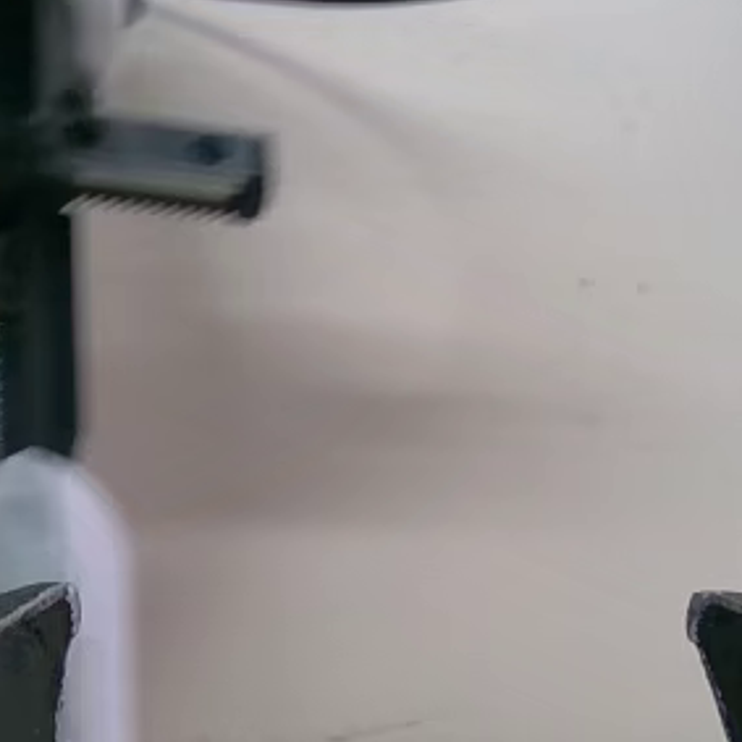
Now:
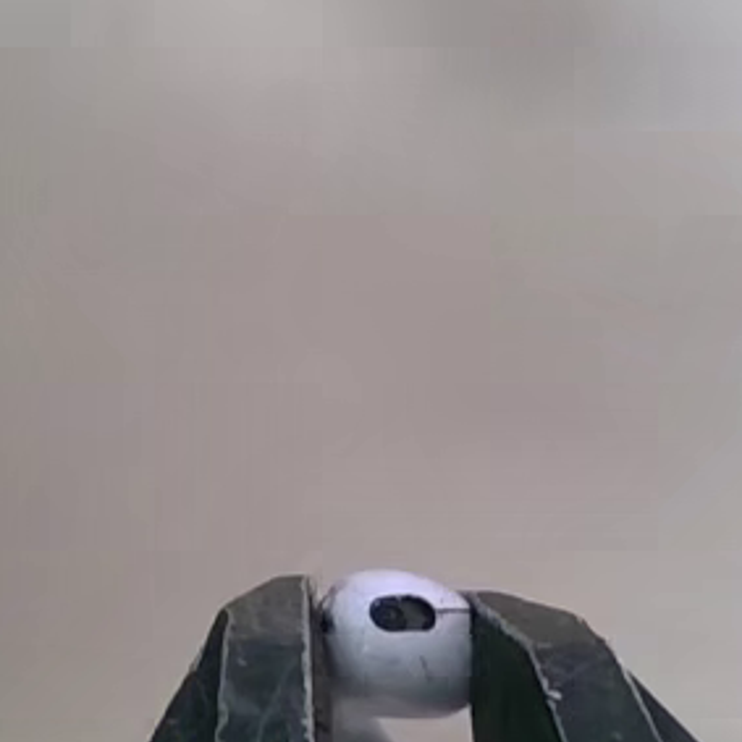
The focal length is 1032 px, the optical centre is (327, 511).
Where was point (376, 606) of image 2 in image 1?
moved
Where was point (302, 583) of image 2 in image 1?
on the gripper
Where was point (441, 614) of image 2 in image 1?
moved
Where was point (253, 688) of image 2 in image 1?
on the gripper
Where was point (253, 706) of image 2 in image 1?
on the gripper
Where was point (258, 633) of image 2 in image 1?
on the gripper
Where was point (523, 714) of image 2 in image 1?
on the gripper
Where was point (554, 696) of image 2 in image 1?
on the gripper
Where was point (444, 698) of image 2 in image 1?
on the gripper
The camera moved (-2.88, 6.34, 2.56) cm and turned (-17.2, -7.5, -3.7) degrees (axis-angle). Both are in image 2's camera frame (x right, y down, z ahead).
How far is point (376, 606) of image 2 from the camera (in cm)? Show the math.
In image 1: it moved, so can't triangulate
Depth by eye: about 9.2 cm
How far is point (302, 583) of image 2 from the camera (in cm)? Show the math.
In image 1: it moves with the camera, so can't triangulate
Depth by eye: about 9.2 cm
